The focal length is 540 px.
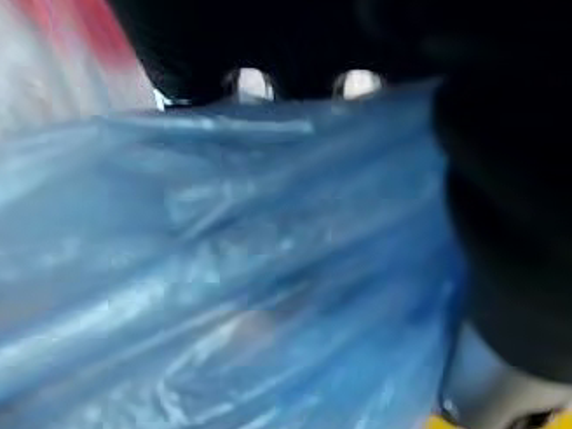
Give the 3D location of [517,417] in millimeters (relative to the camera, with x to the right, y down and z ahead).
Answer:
(41, 36, 88)

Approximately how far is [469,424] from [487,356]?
2.1 centimetres

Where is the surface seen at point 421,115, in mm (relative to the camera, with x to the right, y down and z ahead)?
(25, -19, 105)

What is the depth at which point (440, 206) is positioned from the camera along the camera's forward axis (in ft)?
0.337

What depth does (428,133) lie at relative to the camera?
0.344 ft

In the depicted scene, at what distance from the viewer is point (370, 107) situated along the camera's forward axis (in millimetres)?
109

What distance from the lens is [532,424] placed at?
3.52 inches

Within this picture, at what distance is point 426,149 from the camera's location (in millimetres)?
106

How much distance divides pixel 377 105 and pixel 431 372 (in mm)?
53

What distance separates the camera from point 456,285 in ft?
0.320

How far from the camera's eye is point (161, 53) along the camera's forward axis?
0.313ft

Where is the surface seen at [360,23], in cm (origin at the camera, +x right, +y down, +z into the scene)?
(1.0, -2.4, 7.4)

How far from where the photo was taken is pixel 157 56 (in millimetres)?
97

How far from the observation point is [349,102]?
0.111 metres
